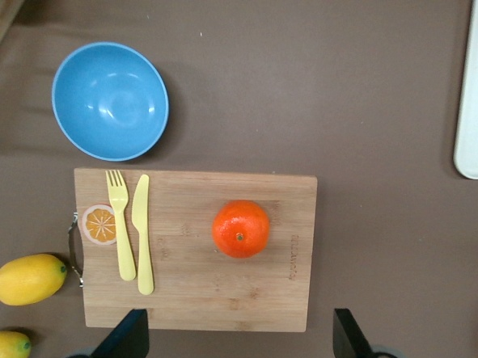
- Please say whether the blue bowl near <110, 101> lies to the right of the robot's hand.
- no
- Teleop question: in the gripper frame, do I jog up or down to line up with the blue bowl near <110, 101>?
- In the end effector's frame, pointing straight at the blue bowl near <110, 101> requires the gripper to move up.
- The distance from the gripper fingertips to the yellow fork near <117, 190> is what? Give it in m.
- Looks like 0.323 m.
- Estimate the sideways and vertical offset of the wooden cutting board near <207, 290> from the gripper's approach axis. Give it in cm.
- It's 6.9 cm to the left and 9.9 cm down.
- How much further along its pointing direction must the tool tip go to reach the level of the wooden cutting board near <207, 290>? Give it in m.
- Around 0.285 m to go.
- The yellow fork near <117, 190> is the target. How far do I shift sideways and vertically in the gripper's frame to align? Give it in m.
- To line the gripper up with the yellow fork near <117, 190> in its own frame, it should move 0.184 m to the left and 0.049 m up.
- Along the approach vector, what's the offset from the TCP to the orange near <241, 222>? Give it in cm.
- Approx. 22.0 cm.
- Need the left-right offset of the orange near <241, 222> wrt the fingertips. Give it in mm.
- It's 14 mm to the left.
